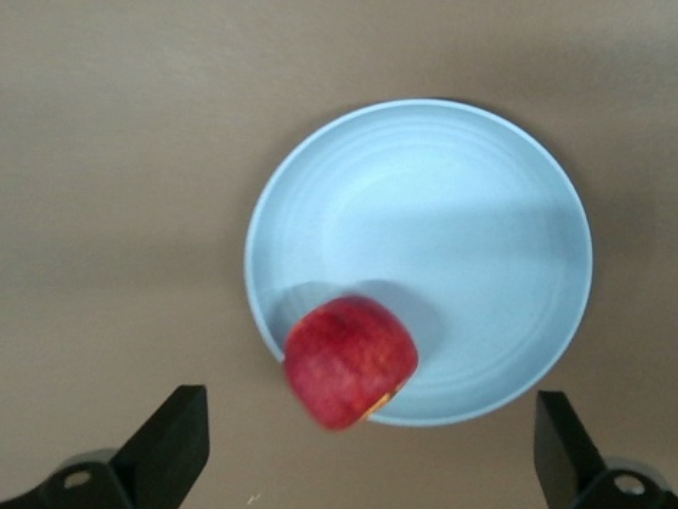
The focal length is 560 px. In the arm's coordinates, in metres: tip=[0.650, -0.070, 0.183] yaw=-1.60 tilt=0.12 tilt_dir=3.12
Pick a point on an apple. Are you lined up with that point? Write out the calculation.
Apple: at (351, 360)
Going straight down, the gripper lands at: (389, 253)
Gap right in the image ≈ -0.019 m
Gap up in the image ≈ -0.040 m
Image right, in the arm's axes = (cos(yaw), sin(yaw)) = (cos(-1.60), sin(-1.60)) = (-0.029, -1.000)
Image up, in the arm's axes = (-sin(yaw), cos(yaw)) = (1.000, -0.029)
Move = gap right × image right + gap up × image up = -0.019 × (-0.029, -1.000) + (-0.040) × (1.000, -0.029) = (-0.039, 0.020) m
New position = tip + move = (0.650, -0.070) + (-0.039, 0.020) = (0.611, -0.050) m
Length of the move = √((-0.039)² + 0.020²) = 0.044 m
Lined up (within 0.02 m)? 0.044 ≥ 0.02, so no
